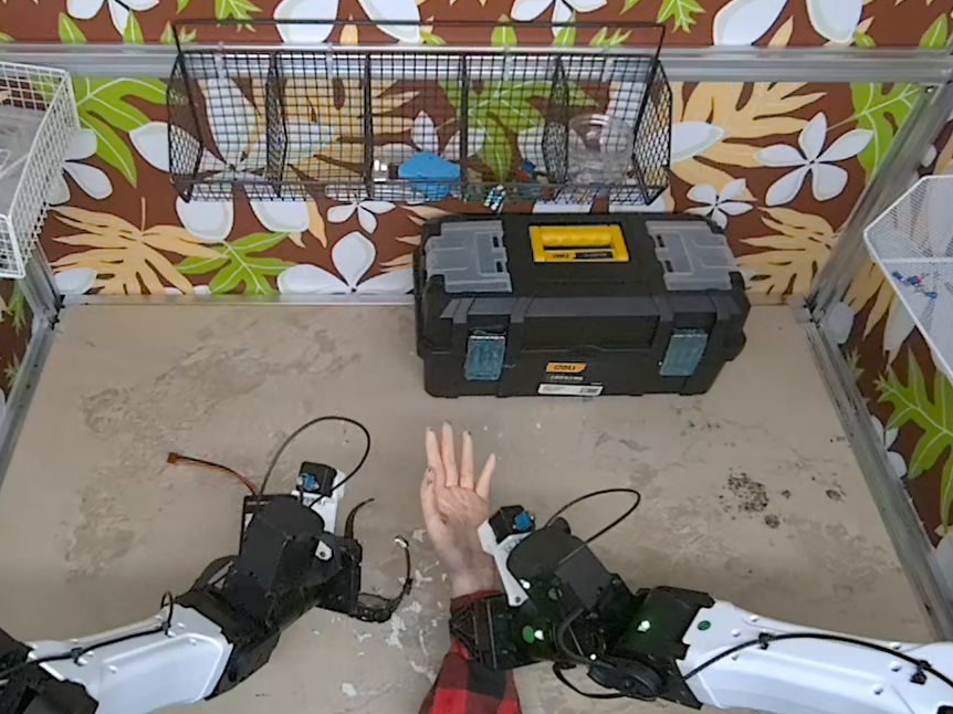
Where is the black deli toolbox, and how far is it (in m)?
(512, 303), 0.986 m
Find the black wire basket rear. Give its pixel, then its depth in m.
(322, 115), 0.996 m
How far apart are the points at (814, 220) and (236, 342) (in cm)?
85.4
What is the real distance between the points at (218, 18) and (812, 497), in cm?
92.9
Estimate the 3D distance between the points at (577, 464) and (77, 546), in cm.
63.5
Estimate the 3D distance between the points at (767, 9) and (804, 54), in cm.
8.3
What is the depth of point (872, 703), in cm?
48.7
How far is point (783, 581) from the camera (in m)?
0.95
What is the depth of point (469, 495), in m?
0.89
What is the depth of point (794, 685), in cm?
52.9
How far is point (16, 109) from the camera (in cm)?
95.7
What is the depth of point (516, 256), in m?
1.03
